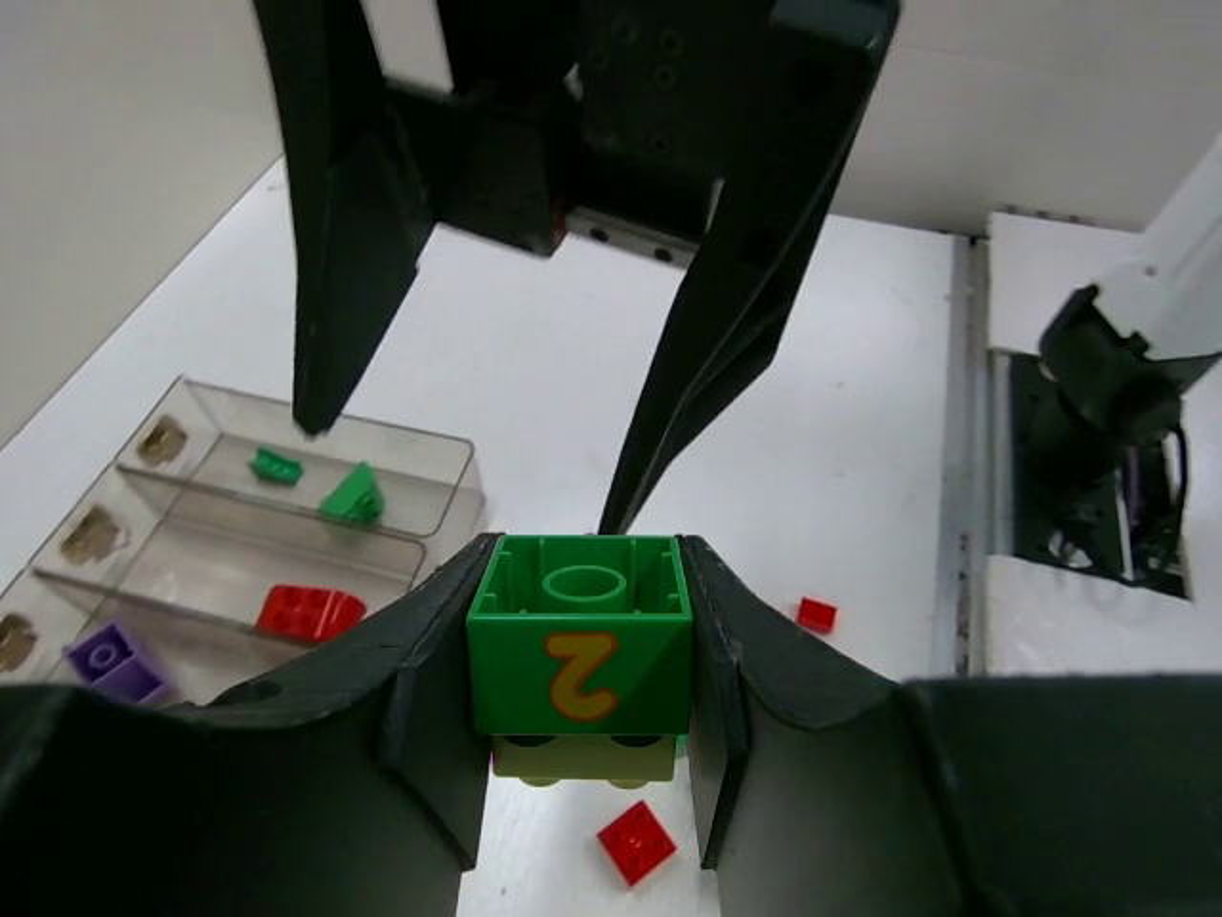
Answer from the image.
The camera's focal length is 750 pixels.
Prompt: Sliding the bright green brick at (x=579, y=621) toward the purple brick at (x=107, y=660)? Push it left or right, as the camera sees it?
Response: left

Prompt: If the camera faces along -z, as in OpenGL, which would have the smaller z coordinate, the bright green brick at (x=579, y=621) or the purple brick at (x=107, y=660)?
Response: the purple brick

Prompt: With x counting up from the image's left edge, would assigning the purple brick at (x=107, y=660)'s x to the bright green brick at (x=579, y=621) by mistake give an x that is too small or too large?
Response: too small

